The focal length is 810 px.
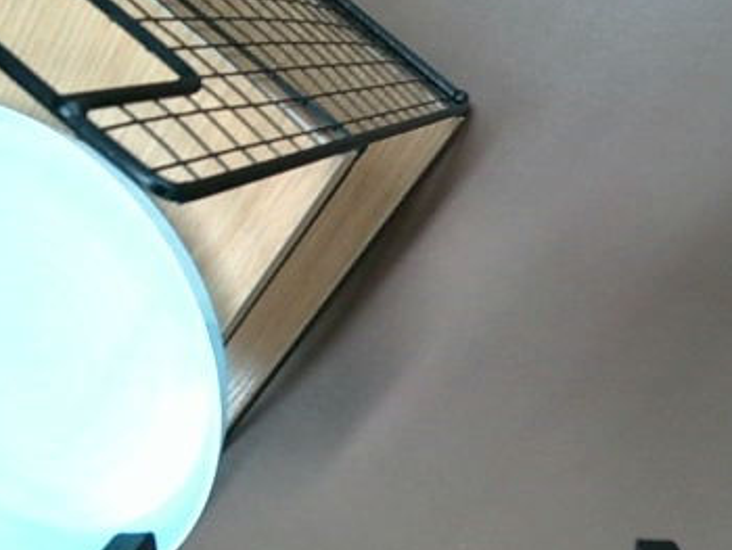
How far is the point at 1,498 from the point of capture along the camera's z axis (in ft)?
1.110

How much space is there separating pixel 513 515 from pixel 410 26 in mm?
268

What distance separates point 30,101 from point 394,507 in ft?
0.986

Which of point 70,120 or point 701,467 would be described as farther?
point 701,467

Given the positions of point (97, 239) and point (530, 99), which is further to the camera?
point (530, 99)

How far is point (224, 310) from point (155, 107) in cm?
8.2

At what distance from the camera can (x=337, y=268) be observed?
1.399ft

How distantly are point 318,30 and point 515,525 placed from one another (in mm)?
286

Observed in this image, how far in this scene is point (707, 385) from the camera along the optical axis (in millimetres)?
386

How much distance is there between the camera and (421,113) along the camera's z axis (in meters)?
0.338

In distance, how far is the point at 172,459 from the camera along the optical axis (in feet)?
1.000

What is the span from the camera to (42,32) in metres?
0.272

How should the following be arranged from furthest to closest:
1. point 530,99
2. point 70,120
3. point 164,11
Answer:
1. point 530,99
2. point 164,11
3. point 70,120

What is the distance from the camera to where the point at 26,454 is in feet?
1.081

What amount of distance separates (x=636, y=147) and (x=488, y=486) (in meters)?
0.203

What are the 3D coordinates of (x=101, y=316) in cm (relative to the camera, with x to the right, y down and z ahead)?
(-9.2, 1.5, 29.6)

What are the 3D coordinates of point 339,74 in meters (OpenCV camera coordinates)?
(-0.009, -0.074, 0.302)

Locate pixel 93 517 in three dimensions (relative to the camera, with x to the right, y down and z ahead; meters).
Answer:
(-0.104, 0.093, 0.325)

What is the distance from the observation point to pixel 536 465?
1.420 ft

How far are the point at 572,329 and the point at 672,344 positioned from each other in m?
0.050

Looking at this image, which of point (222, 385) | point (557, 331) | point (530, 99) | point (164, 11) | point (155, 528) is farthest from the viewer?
point (557, 331)

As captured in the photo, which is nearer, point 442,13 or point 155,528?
point 155,528

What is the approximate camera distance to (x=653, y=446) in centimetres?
40.6
